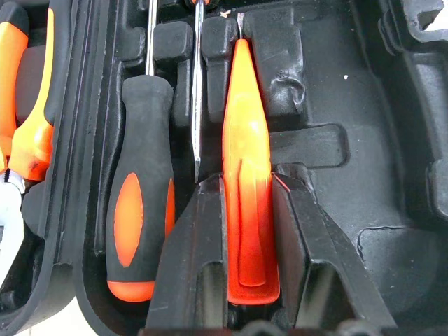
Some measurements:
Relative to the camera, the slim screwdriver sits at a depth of 9 centimeters.
